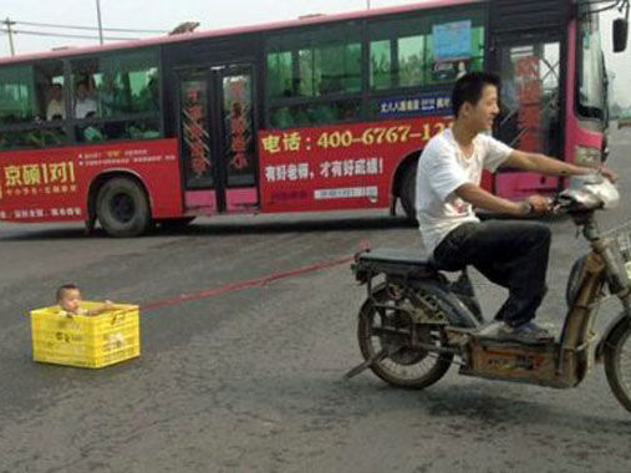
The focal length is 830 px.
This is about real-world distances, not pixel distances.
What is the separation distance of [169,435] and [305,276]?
4.51m

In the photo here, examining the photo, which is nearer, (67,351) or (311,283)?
(67,351)

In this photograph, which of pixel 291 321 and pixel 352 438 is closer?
pixel 352 438

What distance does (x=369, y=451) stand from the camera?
3949 millimetres

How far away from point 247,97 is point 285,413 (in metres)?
8.65

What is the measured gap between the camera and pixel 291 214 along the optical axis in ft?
50.9

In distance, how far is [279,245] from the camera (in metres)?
11.3

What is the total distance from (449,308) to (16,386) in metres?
2.84

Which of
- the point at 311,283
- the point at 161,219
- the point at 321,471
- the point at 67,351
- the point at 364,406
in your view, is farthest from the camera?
the point at 161,219

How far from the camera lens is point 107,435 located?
170 inches

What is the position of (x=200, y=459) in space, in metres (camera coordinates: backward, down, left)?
(-3.91, 1.06, 0.55)

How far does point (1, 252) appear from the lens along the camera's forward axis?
41.3ft

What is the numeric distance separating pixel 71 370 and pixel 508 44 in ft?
26.0

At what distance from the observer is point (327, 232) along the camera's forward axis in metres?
12.5

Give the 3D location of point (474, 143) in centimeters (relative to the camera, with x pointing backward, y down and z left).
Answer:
(-454, -51, -87)

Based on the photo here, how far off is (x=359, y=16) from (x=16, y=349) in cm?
752

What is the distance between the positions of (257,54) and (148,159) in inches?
96.1

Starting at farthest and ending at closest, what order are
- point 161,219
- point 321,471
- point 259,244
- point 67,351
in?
point 161,219 > point 259,244 > point 67,351 > point 321,471

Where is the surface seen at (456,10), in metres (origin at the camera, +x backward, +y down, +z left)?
(-11.46, -3.12, -1.94)

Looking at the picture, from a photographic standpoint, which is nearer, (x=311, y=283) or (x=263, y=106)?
(x=311, y=283)

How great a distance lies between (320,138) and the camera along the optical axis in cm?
1220

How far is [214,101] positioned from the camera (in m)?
12.7

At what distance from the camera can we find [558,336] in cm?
417
